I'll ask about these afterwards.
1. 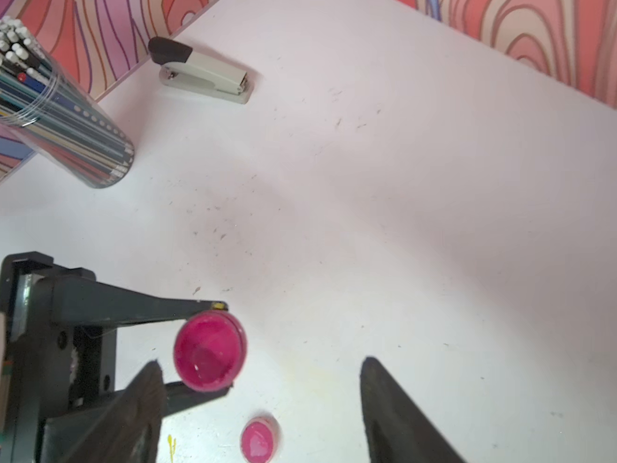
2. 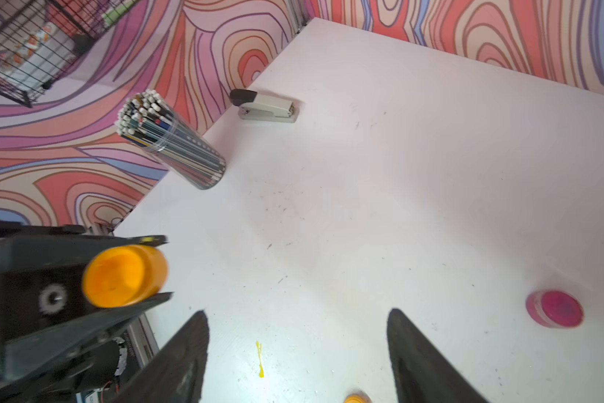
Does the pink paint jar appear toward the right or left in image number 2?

right

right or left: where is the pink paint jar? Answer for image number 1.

left

